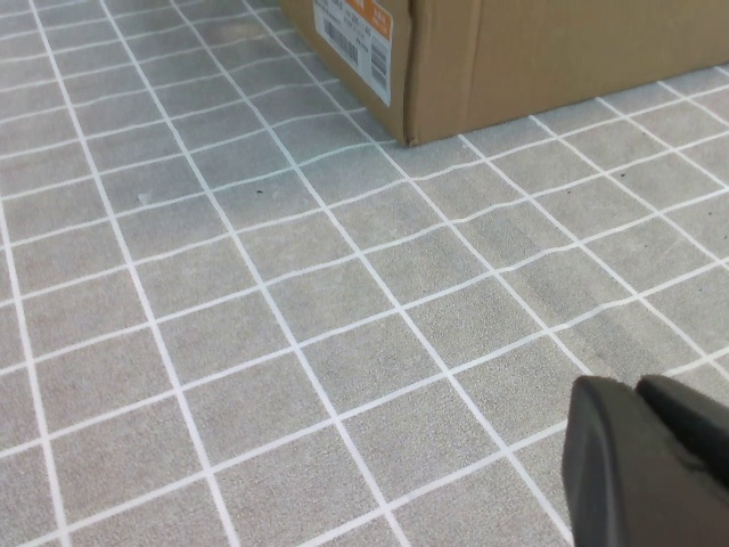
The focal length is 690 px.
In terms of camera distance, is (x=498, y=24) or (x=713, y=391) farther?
(x=498, y=24)

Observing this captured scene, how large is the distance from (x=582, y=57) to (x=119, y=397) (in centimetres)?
29.8

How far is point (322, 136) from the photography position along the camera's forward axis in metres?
0.397

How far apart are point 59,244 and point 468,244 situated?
0.640 feet

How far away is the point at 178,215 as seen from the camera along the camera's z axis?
1.138ft

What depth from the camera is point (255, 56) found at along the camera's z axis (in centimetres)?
46.5

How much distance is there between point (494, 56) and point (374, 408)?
200 mm

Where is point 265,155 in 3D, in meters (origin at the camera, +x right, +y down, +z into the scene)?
(-0.053, -0.075, 0.384)

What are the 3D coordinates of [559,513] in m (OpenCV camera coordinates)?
(0.067, 0.075, 0.234)

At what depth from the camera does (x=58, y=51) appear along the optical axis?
473mm

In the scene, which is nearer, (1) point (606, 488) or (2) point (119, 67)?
(1) point (606, 488)

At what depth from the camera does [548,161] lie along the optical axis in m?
0.376

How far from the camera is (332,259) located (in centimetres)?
32.3

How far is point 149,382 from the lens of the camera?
27.5 cm

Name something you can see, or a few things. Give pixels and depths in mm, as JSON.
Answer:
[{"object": "shoe box", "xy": [478, 67], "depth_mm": 358}]

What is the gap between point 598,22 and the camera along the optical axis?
37.1 centimetres

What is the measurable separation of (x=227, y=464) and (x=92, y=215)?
6.49 inches

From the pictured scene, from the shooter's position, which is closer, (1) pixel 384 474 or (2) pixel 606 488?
(2) pixel 606 488
